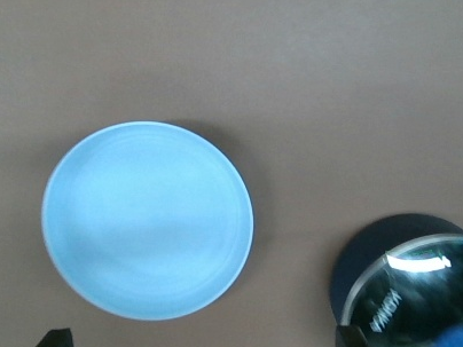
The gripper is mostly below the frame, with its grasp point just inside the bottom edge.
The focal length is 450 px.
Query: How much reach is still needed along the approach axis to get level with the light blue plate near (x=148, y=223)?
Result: 27.4 centimeters
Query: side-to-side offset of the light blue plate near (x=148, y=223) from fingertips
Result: 7.1 centimeters to the left
